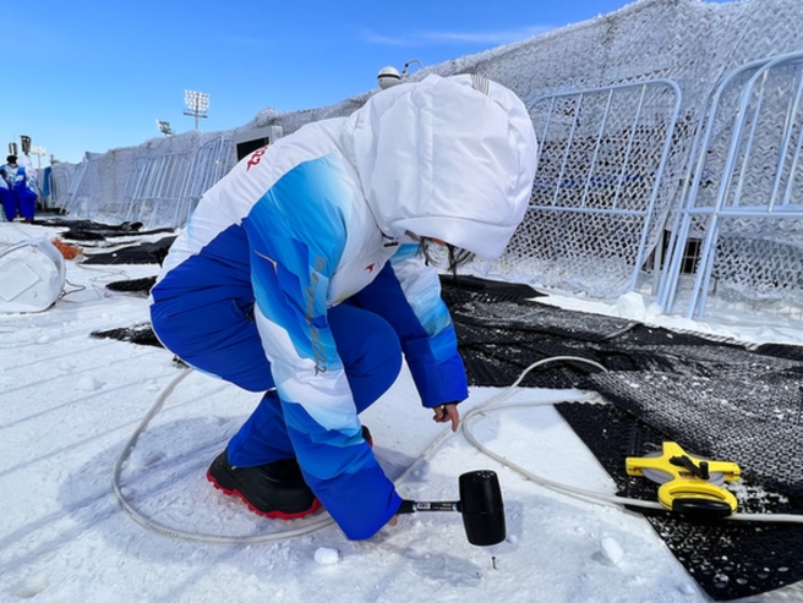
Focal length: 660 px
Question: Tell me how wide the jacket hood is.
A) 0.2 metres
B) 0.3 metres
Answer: B

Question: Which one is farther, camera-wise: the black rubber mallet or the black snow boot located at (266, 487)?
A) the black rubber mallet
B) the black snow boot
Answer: B

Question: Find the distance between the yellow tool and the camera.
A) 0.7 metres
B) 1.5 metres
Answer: B

